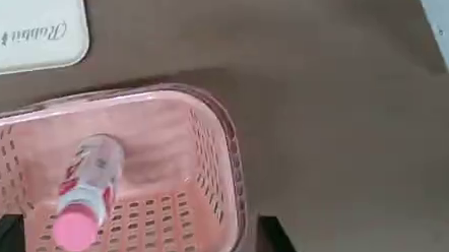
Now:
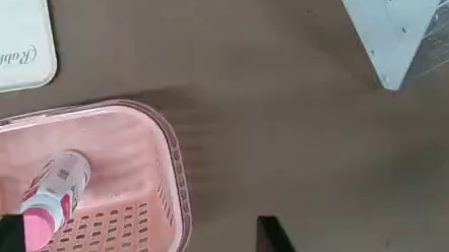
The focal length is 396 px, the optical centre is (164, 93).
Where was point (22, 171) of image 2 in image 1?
[50, 156]
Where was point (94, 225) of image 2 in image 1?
[130, 216]
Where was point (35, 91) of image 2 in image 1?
[64, 70]
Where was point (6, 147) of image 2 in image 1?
[33, 131]
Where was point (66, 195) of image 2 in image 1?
[107, 188]
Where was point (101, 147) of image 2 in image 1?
[135, 132]
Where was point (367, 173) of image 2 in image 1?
[423, 164]
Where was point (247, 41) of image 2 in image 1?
[300, 17]
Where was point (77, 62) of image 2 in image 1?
[111, 38]
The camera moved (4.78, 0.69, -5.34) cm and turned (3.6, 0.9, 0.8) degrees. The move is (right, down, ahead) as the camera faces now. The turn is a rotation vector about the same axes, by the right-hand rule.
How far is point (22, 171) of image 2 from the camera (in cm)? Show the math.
Same point in image 1: (50, 156)
Lens distortion: small
With the camera's turn undone = (50, 156) rotated by (-3.6, -0.9, -0.8) degrees = (43, 184)
Shift in x = 43 − 22 = 21 px
Pixels from centre = 43 − 164 = -121 px
Depth = (focal length × move right − pixels from centre × move ahead) ÷ shift = (396 × 4.78 − (-121) × (-5.34)) ÷ 21 = (1892.88 − 646.14) ÷ 21 = 1246.74 ÷ 21 = 59.4 cm
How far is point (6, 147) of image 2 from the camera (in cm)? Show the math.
Same point in image 1: (33, 131)
Lens distortion: small
With the camera's turn undone = (33, 131) rotated by (-3.6, -0.9, -0.8) degrees = (26, 158)
Shift in x = 26 − 6 = 20 px
Pixels from centre = 26 − 164 = -138 px
Depth = (focal length × move right − pixels from centre × move ahead) ÷ shift = (396 × 4.78 − (-138) × (-5.34)) ÷ 20 = (1892.88 − 736.92) ÷ 20 = 1155.96 ÷ 20 = 57.8 cm
